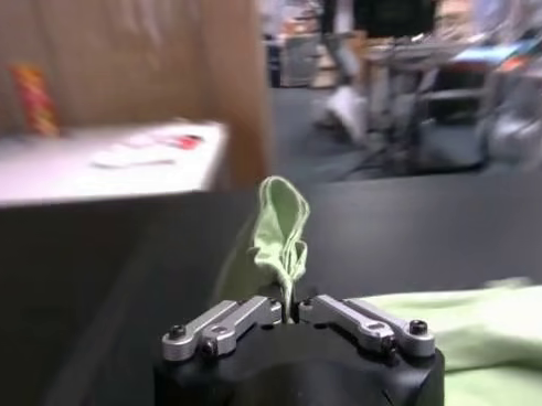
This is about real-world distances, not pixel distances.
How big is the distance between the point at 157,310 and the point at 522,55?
1.960m

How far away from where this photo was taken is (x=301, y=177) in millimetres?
2760

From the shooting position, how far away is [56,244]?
1.699 ft

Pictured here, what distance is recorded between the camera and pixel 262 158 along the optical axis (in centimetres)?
109.9

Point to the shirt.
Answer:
(514, 324)

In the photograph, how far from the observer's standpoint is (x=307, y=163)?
2991 millimetres

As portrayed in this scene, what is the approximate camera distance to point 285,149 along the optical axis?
11.031 feet

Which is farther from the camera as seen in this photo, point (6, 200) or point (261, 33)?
point (261, 33)

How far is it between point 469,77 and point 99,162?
3.900m

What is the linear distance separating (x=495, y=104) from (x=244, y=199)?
2236 mm

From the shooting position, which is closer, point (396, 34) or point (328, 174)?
point (396, 34)

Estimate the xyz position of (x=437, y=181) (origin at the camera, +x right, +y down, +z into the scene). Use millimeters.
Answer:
(281, -36, 609)

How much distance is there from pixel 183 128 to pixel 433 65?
163.5 centimetres

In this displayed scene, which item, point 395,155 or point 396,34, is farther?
point 395,155

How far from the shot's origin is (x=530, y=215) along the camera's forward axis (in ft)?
1.618

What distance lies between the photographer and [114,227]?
0.549 meters

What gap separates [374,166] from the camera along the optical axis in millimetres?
2756

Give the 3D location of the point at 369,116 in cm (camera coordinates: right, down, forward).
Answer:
(92.2, -81.2, 340.5)
